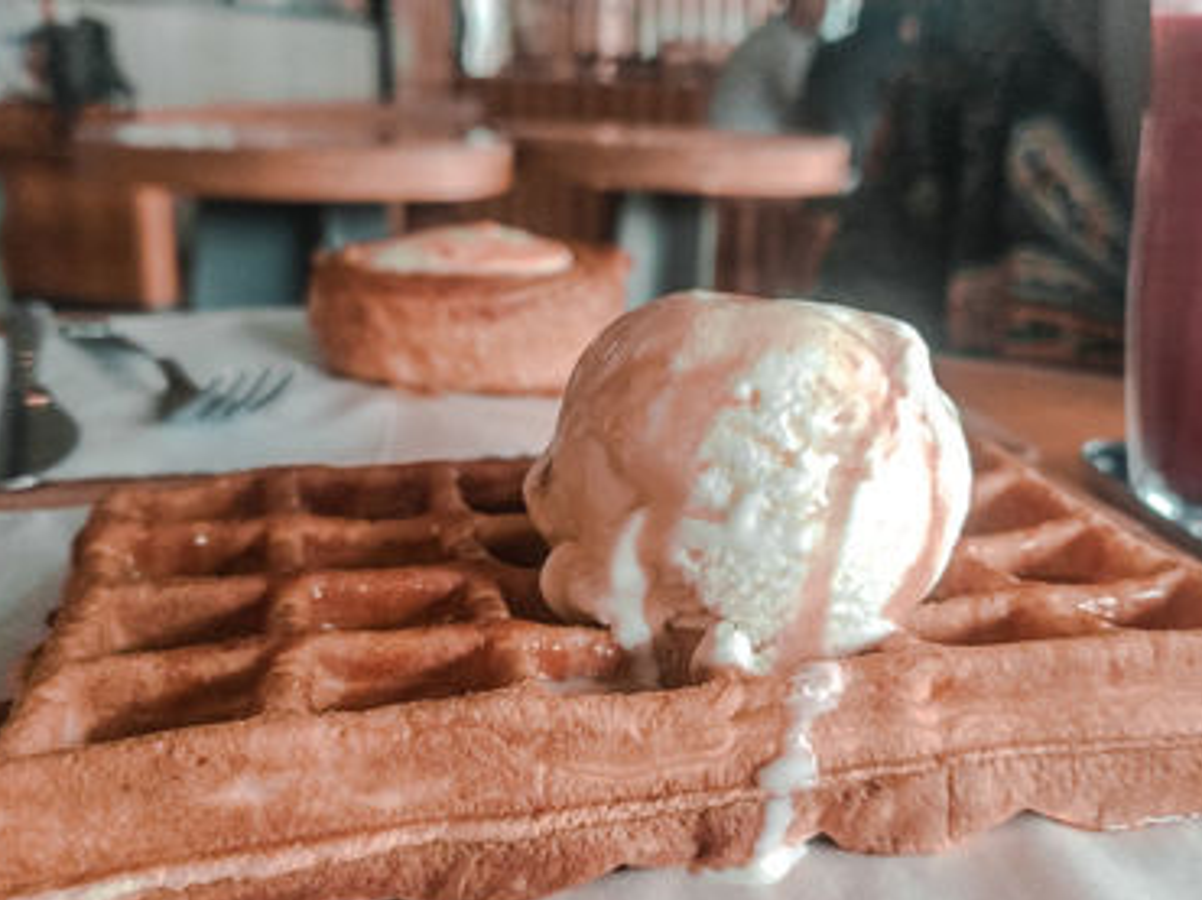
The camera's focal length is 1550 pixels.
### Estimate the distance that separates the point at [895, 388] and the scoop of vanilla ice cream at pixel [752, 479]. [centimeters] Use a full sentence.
The distance of the point at [895, 388] from the scoop of vanilla ice cream at pixel [752, 479] is about 2.7 cm.

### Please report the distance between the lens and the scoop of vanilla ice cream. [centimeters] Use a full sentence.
The scoop of vanilla ice cream appears at a camera distance of 23.2 cm.

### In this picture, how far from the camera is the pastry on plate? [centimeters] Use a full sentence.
The estimated depth of the pastry on plate from the camera is 42.6 cm.

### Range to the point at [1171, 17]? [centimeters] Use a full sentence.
From where the picture was taken, the point at [1171, 17] is about 30.7 cm away.

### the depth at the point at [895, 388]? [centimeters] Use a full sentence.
The depth of the point at [895, 388] is 23.8 cm.

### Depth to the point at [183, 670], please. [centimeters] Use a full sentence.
The point at [183, 670] has a depth from the camera of 22.4 cm.

